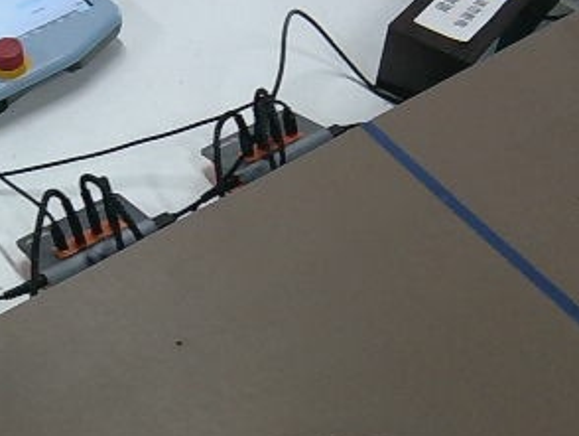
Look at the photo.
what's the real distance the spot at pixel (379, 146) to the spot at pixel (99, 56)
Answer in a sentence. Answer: The vector from the spot at pixel (379, 146) to the spot at pixel (99, 56) has a length of 322 millimeters.
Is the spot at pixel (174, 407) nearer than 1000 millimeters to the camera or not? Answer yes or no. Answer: yes
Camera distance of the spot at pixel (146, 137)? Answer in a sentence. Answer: Seen from the camera, the spot at pixel (146, 137) lies at a depth of 784 millimeters.
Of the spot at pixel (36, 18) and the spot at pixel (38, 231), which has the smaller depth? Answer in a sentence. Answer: Depth-wise, of the spot at pixel (36, 18) and the spot at pixel (38, 231), the nearer is the spot at pixel (38, 231).
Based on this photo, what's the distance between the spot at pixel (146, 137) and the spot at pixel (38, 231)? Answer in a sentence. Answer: The 3D distance between the spot at pixel (146, 137) and the spot at pixel (38, 231) comes to 159 millimeters.
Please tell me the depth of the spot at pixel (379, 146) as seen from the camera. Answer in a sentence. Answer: The estimated depth of the spot at pixel (379, 146) from the camera is 655 millimeters.
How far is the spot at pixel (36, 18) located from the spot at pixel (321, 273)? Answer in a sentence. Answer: Between the spot at pixel (36, 18) and the spot at pixel (321, 273), the distance is 417 millimeters.
